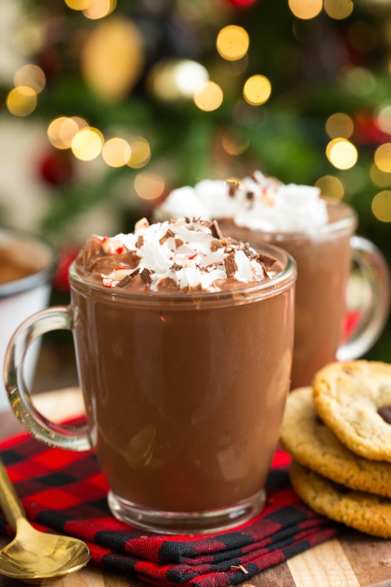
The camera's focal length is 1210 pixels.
viewer distance to the glass mug rim at <198, 297> (cm)	44.8
the hot chocolate at <174, 369> range from camera (cm)	45.9
distance from camera to the mug handle at <24, 392> (cm)	49.9
